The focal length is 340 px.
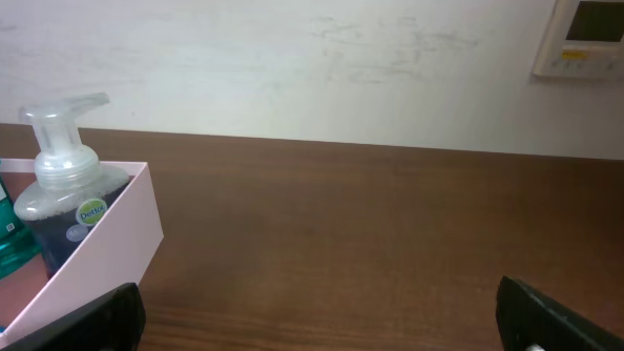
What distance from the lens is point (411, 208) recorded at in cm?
45.2

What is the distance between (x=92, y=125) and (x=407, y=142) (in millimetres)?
595

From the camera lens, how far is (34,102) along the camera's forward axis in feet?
2.05

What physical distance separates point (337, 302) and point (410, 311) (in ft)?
0.21

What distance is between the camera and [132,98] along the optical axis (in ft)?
2.01

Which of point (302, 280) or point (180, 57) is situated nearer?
point (302, 280)

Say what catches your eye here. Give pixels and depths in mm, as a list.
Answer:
- small screen (594, 32): 502 mm

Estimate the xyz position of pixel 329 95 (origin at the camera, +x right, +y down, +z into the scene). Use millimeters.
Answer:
(30, -140, 595)

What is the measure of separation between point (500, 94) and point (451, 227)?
29.2cm

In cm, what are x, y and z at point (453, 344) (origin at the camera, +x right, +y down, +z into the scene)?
(11.6, 13.8, 27.8)

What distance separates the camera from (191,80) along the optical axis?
593 mm

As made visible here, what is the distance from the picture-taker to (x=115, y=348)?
7.8 cm

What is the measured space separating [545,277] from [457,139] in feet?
1.05

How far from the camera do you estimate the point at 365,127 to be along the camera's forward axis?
2.039ft

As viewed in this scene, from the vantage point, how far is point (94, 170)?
268mm

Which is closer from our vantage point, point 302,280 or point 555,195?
point 302,280

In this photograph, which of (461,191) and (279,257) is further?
(461,191)

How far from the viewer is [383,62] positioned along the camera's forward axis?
0.56m
